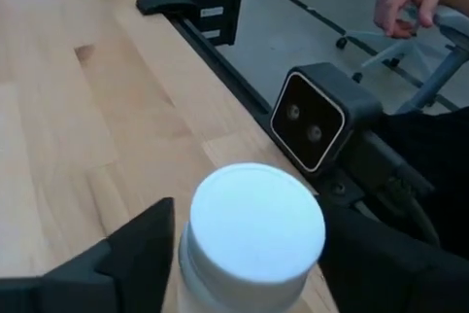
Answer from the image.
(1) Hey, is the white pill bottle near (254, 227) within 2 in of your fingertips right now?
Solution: yes
